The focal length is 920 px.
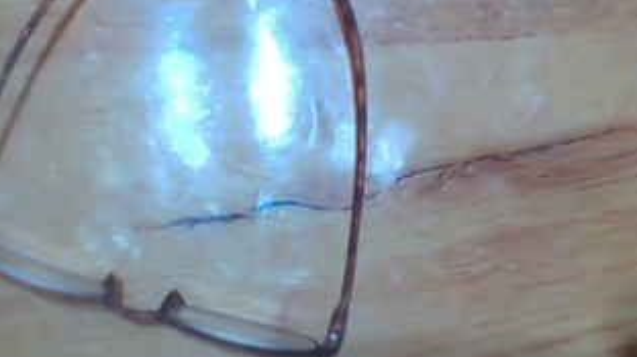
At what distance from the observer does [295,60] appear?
317 millimetres

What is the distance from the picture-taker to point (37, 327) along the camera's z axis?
12.11 inches

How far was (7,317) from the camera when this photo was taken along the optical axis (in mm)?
307

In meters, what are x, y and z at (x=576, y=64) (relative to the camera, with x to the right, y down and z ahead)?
(0.088, -0.039, 0.321)

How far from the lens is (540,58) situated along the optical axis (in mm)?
320

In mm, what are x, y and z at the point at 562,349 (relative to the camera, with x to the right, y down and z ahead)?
(82, 58, 315)

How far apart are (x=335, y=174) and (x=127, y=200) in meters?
0.072

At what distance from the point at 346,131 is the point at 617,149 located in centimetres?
9.2

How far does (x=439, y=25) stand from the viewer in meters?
0.320

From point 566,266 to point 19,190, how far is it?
0.187 meters

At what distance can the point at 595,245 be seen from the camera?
1.042 feet

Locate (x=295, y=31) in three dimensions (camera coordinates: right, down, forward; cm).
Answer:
(-0.8, -5.0, 31.7)

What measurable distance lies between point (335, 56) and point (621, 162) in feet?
0.339

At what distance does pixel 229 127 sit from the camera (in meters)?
0.315

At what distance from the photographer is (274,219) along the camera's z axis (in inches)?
12.34

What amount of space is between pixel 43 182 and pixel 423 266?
5.21 inches

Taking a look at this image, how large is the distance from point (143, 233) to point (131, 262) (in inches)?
0.42

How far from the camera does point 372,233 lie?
1.032 ft
